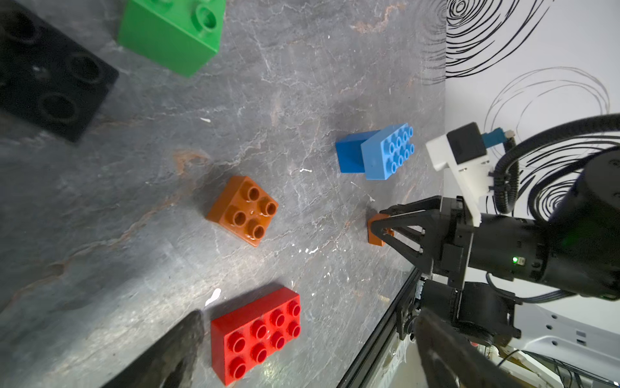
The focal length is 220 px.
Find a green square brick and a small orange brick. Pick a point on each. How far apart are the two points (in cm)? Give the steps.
Green square brick: pixel (169, 30), depth ≈ 8.6 cm
Small orange brick: pixel (244, 209), depth ≈ 13.2 cm
Gap in the image plane ≈ 7.2 cm
Depth gap = 13.2 − 8.6 = 4.6 cm
Distance = √(gap in the image plane² + depth gap²) = √(7.2² + 4.6²) = 8.5 cm
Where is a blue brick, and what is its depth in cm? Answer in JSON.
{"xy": [388, 148], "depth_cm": 18.2}
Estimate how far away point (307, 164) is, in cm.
19.9
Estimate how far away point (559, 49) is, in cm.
44.9
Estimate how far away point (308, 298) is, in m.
0.212
